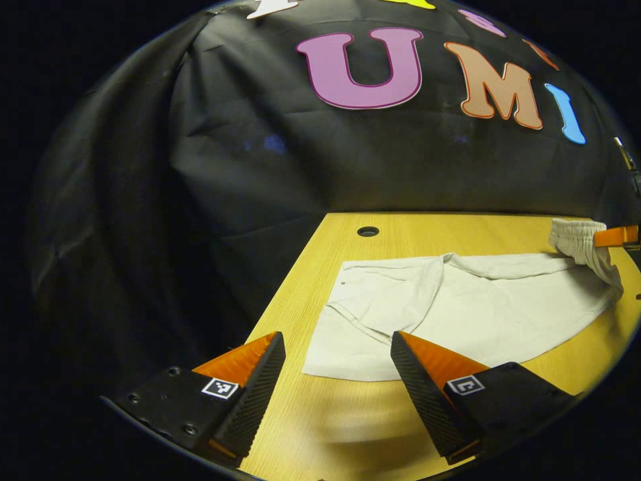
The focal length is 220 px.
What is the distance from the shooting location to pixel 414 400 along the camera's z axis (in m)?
0.074

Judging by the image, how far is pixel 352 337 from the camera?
23.6 cm

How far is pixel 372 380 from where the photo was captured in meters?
0.175

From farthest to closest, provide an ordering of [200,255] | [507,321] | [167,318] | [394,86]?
[200,255] → [167,318] → [394,86] → [507,321]

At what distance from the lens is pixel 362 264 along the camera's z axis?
1.249 feet

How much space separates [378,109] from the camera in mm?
409

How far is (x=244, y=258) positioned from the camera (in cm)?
65.9

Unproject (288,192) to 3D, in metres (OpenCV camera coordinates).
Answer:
(-0.092, -0.153, 0.579)

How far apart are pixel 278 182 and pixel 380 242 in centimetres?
33.2

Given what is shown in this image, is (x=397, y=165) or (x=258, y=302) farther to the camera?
(x=258, y=302)

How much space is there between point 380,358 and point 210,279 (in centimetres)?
57.1

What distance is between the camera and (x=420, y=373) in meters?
0.078

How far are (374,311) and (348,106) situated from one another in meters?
0.502

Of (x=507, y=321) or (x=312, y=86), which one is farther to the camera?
(x=312, y=86)

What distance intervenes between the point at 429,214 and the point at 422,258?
24.0 cm

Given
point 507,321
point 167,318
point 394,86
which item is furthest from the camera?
point 167,318

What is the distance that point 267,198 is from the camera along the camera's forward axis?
1.922ft

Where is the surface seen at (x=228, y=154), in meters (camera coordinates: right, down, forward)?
(-0.260, -0.270, 0.514)

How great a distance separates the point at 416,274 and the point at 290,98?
538 mm

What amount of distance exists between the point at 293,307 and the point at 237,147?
48.6 cm

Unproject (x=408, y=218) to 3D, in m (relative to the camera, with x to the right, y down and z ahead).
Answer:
(0.232, -0.066, 0.526)

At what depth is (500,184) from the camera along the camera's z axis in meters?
0.428

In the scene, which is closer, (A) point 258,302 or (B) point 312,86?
(B) point 312,86
